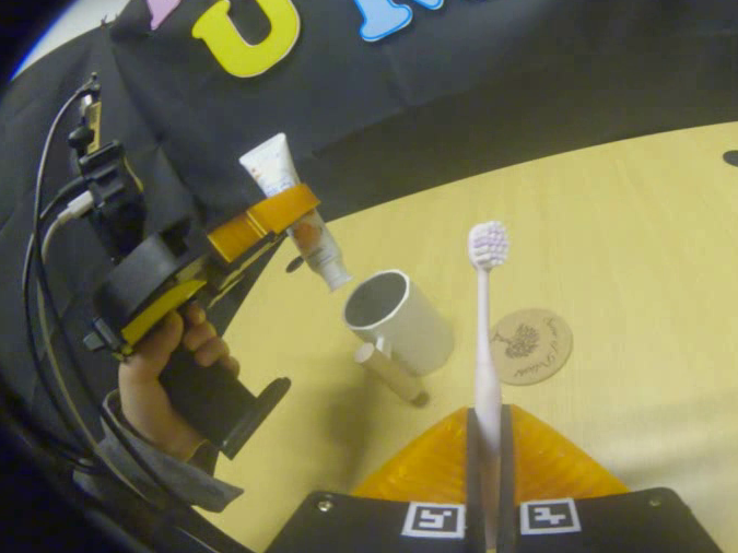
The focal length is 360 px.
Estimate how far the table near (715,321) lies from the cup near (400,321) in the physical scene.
approximately 289 millimetres
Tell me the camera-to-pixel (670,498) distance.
approximately 45 millimetres
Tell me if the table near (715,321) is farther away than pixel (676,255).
no
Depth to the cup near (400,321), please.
approximately 310 millimetres
